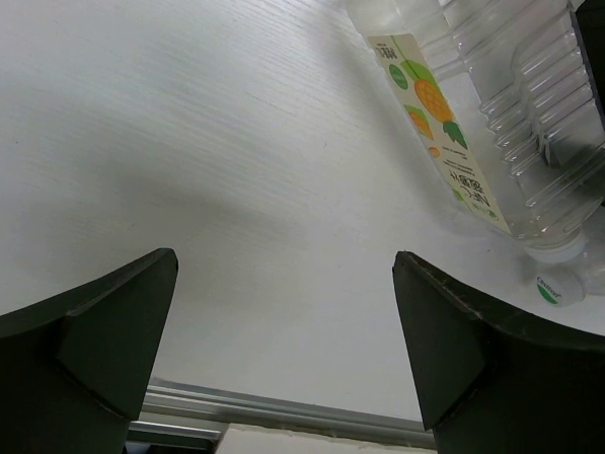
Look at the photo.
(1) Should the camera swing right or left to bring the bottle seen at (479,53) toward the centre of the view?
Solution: right
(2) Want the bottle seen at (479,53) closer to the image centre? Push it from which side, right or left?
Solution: right
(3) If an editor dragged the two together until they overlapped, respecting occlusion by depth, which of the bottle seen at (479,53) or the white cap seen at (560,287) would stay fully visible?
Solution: the bottle
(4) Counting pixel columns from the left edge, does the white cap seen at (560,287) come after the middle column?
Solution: yes
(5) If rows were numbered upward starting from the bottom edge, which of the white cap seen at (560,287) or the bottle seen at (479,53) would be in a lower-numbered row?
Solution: the white cap
